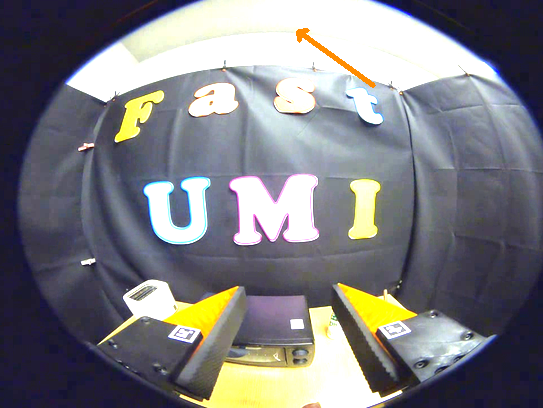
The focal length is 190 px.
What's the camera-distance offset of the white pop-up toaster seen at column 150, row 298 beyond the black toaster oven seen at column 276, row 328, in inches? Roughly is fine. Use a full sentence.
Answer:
With the black toaster oven seen at column 276, row 328 set to zero depth, the white pop-up toaster seen at column 150, row 298 sits at 5 inches.
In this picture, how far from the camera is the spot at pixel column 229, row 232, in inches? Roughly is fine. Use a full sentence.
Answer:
The z-distance from the camera to the spot at pixel column 229, row 232 is 31 inches.
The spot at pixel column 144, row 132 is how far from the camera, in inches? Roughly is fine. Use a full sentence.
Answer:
Seen from the camera, the spot at pixel column 144, row 132 lies at a depth of 29 inches.
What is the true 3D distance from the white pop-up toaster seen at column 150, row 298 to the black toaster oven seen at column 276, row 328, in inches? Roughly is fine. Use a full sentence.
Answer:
The distance from the white pop-up toaster seen at column 150, row 298 to the black toaster oven seen at column 276, row 328 is 19 inches.
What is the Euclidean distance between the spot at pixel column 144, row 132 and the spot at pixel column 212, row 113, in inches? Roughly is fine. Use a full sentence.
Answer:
The distance separating the spot at pixel column 144, row 132 and the spot at pixel column 212, row 113 is roughly 15 inches.
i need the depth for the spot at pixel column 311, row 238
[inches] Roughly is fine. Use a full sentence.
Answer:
Seen from the camera, the spot at pixel column 311, row 238 lies at a depth of 31 inches.
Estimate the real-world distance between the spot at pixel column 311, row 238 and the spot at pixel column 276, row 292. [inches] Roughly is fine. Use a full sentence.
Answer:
The vector from the spot at pixel column 311, row 238 to the spot at pixel column 276, row 292 has a length of 14 inches.
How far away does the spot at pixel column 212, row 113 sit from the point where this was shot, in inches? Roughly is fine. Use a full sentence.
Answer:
From where the picture was taken, the spot at pixel column 212, row 113 is about 30 inches away.
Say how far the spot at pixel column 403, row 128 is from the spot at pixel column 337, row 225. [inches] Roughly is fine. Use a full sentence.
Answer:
The straight-line distance between the spot at pixel column 403, row 128 and the spot at pixel column 337, row 225 is 29 inches.
